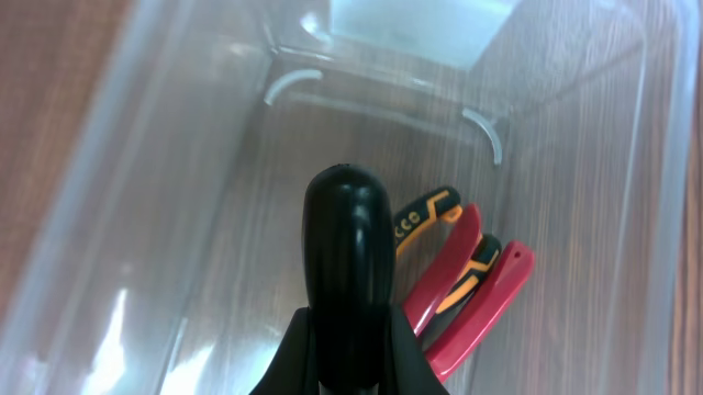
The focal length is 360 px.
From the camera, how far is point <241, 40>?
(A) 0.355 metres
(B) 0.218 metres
B
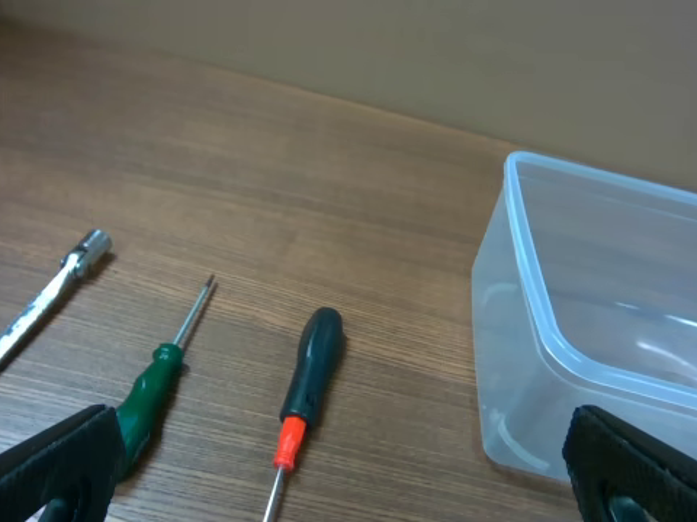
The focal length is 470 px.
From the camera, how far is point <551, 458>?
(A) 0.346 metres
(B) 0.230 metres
B
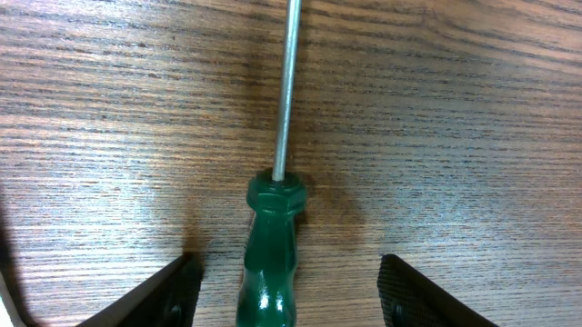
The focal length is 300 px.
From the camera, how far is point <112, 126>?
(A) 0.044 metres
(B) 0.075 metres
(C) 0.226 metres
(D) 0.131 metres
B
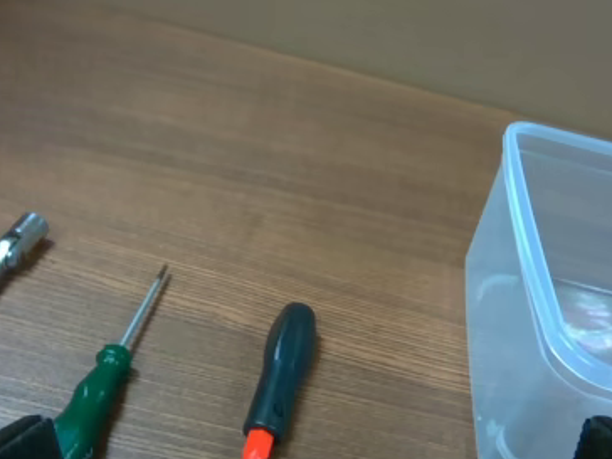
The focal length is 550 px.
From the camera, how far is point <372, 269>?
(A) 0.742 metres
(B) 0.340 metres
B
